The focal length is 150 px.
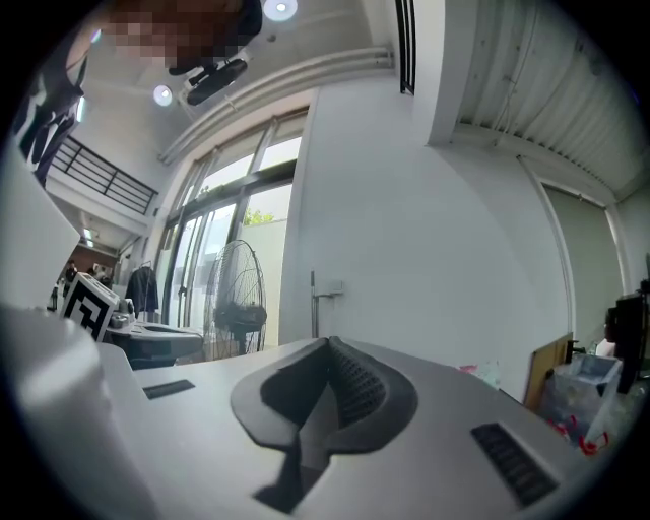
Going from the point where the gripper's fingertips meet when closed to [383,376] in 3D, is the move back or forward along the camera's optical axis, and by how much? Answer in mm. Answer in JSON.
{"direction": "back", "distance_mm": 43}

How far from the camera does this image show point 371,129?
1237 millimetres

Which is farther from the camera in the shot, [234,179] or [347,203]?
[234,179]

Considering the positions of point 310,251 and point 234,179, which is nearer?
point 310,251

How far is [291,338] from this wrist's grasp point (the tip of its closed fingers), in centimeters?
92.9

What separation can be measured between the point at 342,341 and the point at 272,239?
1.595m

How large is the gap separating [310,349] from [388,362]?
48mm

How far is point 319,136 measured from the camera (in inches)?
54.50

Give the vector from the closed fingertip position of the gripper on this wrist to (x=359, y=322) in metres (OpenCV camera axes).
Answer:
(0.186, 0.298, 0.727)

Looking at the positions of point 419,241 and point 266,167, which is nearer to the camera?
point 419,241

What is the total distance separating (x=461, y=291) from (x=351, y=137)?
1.601m

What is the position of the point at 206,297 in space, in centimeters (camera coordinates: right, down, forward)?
(-152.3, 45.0, 160.5)

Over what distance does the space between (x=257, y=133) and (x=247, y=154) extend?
78.4cm

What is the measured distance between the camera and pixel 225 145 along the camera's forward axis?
2.788 m

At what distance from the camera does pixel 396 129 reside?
1168mm

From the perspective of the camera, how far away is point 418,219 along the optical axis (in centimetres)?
90.4

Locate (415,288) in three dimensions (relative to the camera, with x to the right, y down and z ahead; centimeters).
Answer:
(50.8, 15.9, 80.3)

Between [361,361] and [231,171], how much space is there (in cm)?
328.1

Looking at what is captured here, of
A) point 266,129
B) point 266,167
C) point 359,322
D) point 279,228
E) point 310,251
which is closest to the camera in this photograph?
point 359,322

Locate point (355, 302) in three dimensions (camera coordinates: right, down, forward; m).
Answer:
(0.165, 0.239, 0.870)

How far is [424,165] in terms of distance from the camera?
100.2cm

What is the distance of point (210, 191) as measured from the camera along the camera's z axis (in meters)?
2.069

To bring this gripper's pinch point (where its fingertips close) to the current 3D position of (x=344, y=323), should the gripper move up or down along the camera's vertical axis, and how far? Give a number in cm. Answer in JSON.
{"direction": "down", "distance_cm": 31.0}

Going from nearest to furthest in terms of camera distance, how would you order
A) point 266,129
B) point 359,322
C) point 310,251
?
point 359,322 → point 310,251 → point 266,129

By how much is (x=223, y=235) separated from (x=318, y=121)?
191.6cm

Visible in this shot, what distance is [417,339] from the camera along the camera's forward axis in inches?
28.48

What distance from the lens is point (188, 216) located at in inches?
87.58
